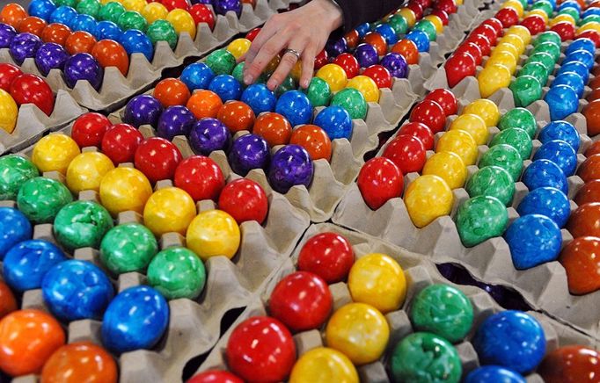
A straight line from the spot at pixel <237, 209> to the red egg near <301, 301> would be 11.7 centimeters long.
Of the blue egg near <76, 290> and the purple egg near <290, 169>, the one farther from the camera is the purple egg.
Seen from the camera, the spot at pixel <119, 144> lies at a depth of 66.0 centimeters.
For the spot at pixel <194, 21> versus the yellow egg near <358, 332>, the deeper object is the spot at pixel <194, 21>.
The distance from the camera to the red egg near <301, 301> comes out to 52.1 centimeters.
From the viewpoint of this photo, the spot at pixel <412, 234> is 63.3 centimeters away.
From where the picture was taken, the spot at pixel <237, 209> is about 60.6 centimeters away.
